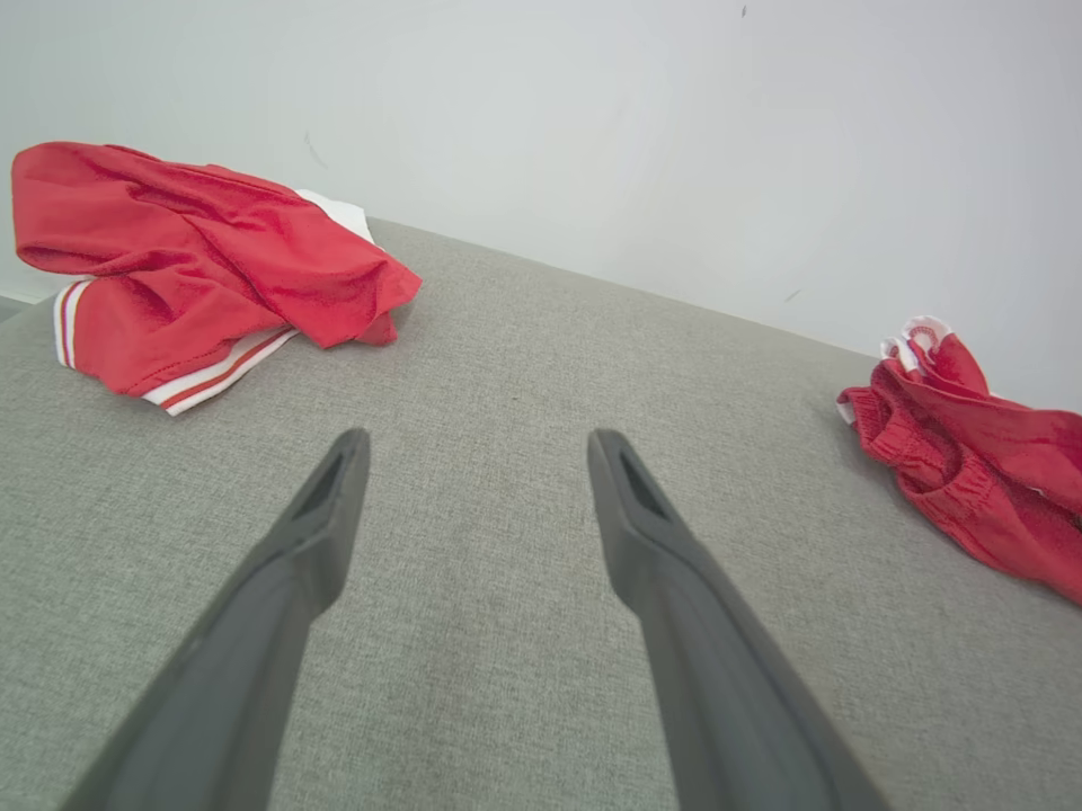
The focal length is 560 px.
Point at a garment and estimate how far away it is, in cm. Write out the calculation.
Pixel: (1040, 486)
Opposite edges: (992, 567), (1071, 414)
Apparent size = √((1071 - 992)² + (567 - 414)²) = 172 px
Actual size ≈ 8.2 cm
Distance from the camera = focal length × actual size / apparent size = 560 × 8.2 / 172 = 26.7 cm
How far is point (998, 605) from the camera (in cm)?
24.6
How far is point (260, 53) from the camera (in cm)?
55.3
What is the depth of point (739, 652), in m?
0.061
